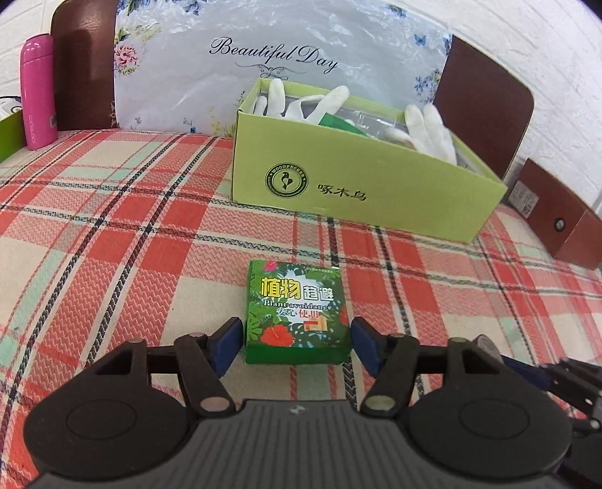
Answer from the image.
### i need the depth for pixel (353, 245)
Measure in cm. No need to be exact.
24

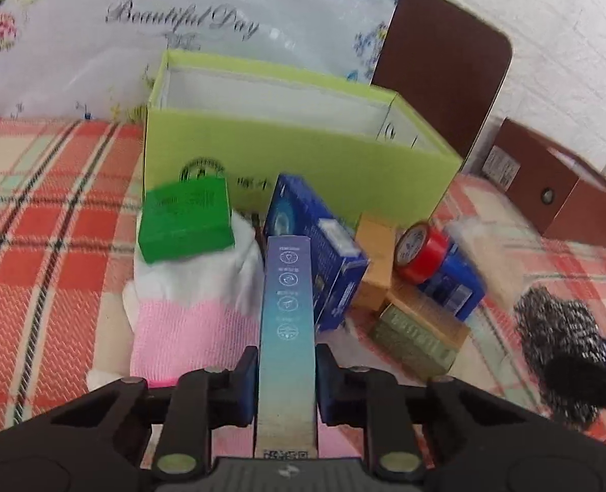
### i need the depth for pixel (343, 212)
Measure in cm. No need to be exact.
34

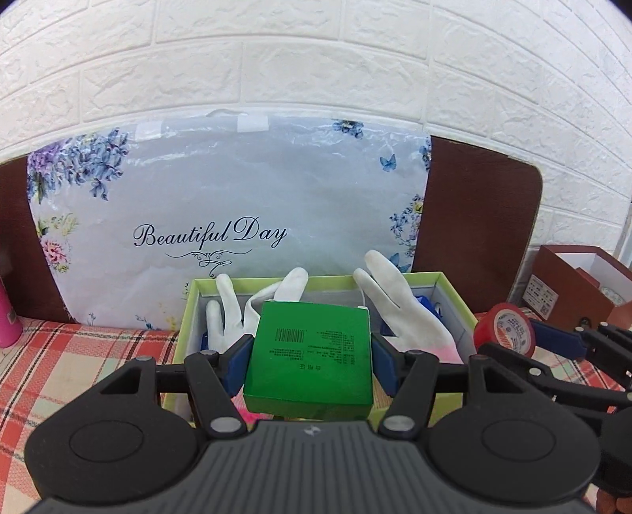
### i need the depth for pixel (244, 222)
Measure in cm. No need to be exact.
29

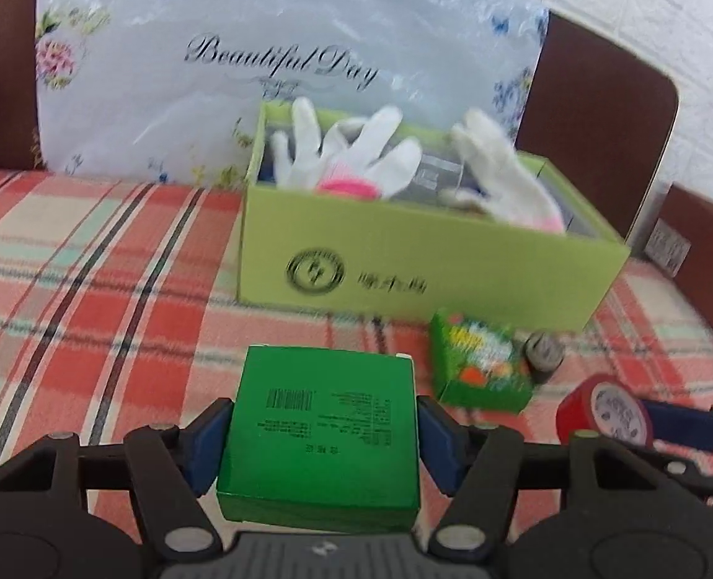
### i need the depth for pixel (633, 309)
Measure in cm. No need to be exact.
41

